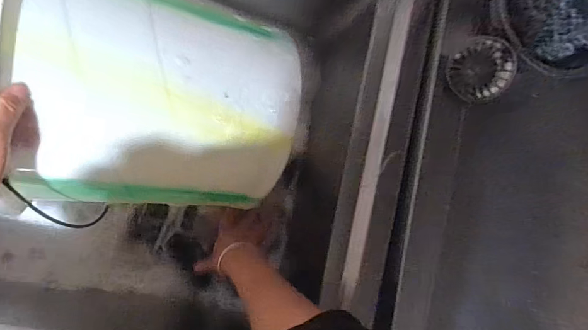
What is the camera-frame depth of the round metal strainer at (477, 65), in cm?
45.6
